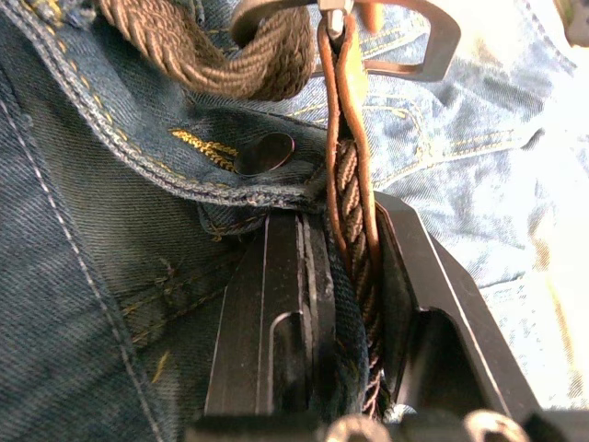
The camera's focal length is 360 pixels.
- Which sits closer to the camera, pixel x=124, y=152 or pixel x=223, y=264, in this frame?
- pixel x=124, y=152
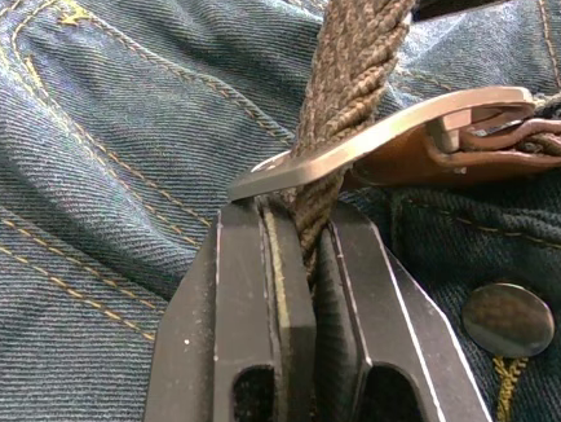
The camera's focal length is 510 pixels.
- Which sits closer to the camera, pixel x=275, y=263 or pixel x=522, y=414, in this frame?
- pixel x=275, y=263
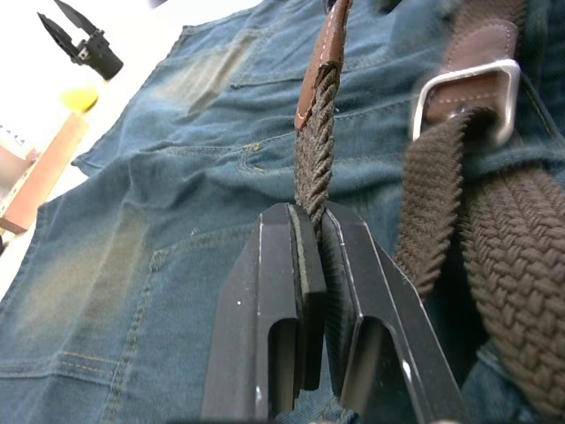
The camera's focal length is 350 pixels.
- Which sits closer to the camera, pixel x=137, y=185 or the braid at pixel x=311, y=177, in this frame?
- the braid at pixel x=311, y=177
